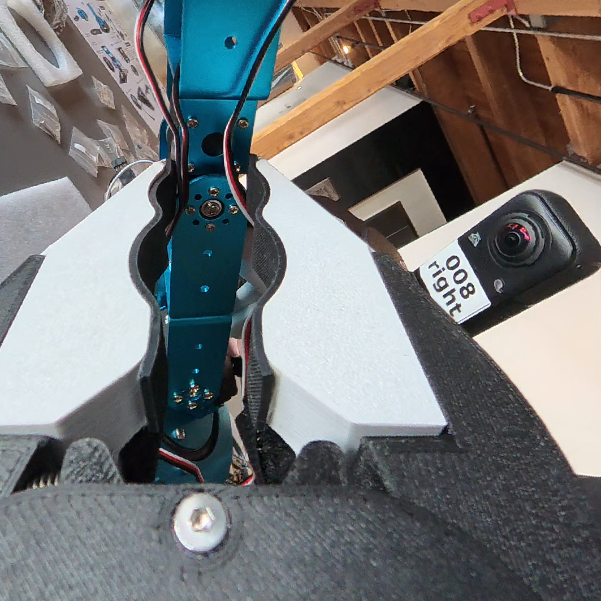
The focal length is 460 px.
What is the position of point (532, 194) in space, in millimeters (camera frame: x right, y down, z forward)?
(105, -53, 233)

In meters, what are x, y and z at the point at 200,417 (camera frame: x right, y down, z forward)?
(-0.052, 0.054, 0.233)

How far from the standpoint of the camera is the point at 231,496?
5.7 centimetres

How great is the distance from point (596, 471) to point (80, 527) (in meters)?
2.65

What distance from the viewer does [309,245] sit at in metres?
0.10

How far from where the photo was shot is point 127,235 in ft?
0.31

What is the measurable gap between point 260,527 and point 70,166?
440mm

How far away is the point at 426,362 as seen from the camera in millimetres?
81

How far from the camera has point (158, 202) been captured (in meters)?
0.10

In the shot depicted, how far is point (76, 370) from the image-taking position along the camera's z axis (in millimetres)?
69

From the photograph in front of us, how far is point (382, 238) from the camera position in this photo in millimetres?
276

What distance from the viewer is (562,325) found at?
2.84 metres

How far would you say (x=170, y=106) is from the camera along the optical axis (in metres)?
0.12

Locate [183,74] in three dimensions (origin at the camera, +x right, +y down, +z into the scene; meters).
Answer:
(-0.030, -0.058, 0.105)
